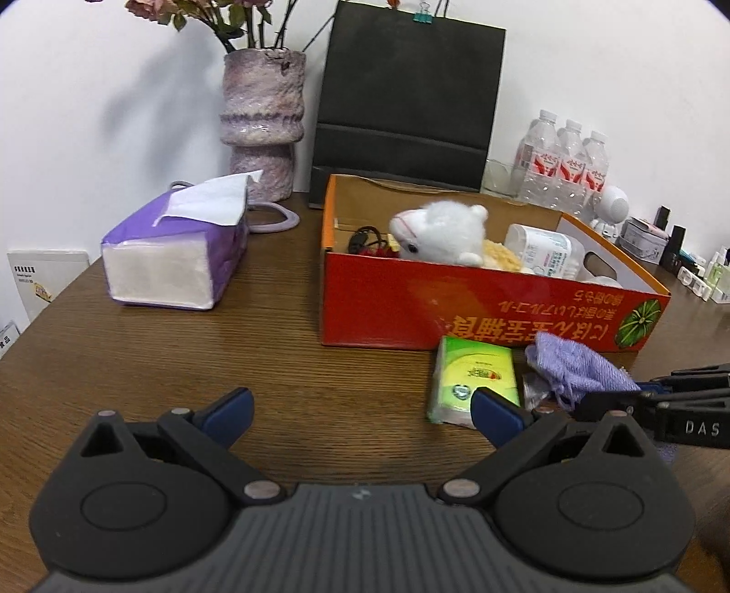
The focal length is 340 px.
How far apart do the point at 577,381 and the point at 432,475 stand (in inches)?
4.30

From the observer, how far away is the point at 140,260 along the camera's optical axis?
0.221 m

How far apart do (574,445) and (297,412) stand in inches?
5.83

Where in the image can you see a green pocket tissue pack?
[475,381]

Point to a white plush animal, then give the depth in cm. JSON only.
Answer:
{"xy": [438, 233], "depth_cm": 20.4}

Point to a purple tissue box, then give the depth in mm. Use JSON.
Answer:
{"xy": [178, 256], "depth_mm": 224}

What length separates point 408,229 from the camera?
212 mm

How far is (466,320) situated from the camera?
0.745 feet

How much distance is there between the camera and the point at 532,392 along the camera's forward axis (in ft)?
0.671

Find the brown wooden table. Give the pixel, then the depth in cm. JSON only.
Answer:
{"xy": [151, 365], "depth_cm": 19.8}

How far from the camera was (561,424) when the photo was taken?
0.081m

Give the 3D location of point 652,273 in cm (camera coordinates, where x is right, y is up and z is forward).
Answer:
(61.4, 7.1, 52.6)

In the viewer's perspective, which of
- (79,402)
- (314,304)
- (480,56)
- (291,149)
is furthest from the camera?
(291,149)

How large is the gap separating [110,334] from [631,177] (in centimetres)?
93.9

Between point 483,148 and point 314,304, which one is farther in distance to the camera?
point 483,148

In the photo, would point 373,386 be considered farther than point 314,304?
No

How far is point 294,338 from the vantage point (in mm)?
241

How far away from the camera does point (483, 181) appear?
0.540 m

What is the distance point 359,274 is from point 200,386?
12.1cm

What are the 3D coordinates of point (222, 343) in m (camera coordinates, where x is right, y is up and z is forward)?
(-0.099, -0.026, 0.227)

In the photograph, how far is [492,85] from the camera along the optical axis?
1.282 feet

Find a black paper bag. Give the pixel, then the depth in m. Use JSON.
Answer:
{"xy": [406, 105], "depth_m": 0.424}
